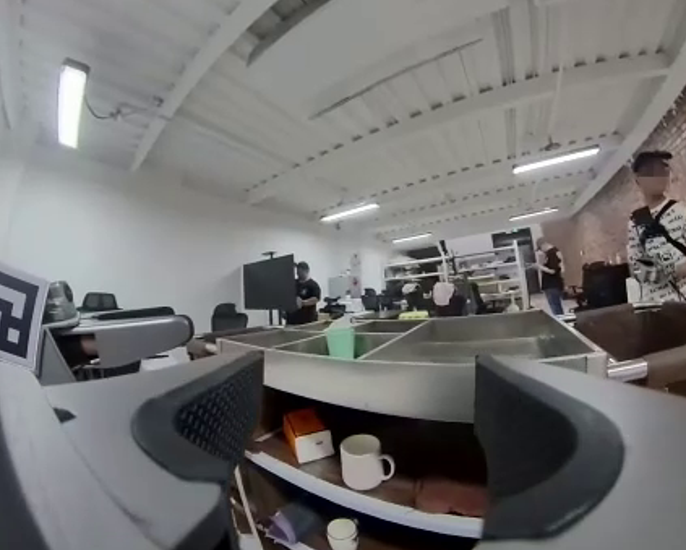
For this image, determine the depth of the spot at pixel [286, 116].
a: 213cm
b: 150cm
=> a
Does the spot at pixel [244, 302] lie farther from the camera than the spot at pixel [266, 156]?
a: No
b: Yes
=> b
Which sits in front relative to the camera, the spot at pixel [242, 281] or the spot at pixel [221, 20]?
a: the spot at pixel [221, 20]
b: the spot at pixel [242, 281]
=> a
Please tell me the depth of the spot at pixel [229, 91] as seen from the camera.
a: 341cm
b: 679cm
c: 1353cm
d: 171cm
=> d
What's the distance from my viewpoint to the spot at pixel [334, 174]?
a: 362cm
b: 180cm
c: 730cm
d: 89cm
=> a
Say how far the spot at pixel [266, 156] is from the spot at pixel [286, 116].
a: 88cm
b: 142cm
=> a
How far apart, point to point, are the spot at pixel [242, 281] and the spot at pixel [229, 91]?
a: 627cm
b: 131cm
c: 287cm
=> c
